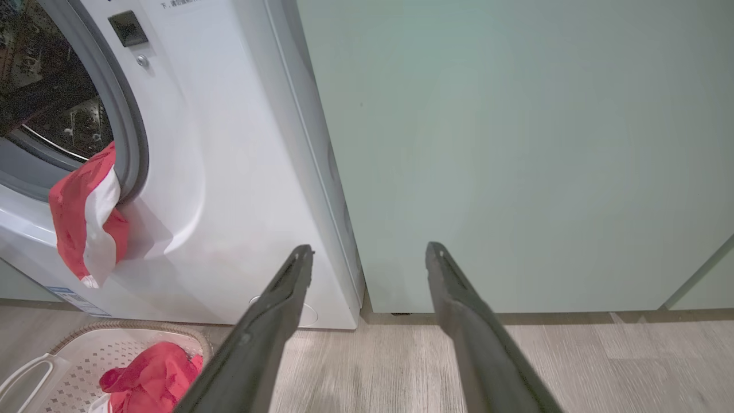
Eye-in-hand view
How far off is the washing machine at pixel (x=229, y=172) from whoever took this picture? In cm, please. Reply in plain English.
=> Relative to the camera, the washing machine at pixel (x=229, y=172) sits at a depth of 26.5 cm.
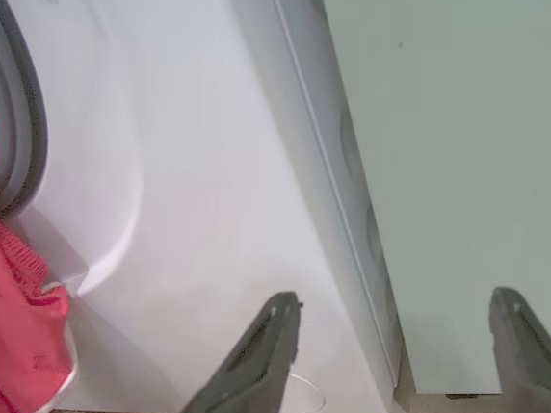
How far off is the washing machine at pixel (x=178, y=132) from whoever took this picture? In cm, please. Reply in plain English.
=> Relative to the camera, the washing machine at pixel (x=178, y=132) sits at a depth of 27.8 cm.
